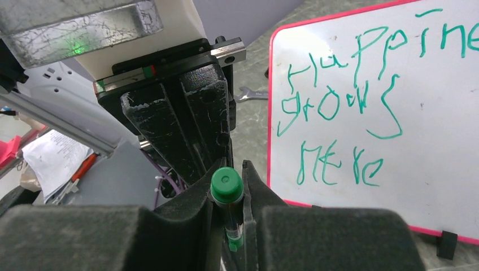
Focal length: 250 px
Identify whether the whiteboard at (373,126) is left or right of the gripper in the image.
That's right.

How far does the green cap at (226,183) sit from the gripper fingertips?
5.2 cm from the fingertips.

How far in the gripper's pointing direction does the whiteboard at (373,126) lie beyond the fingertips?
Roughly 12.9 cm ahead of the tips.

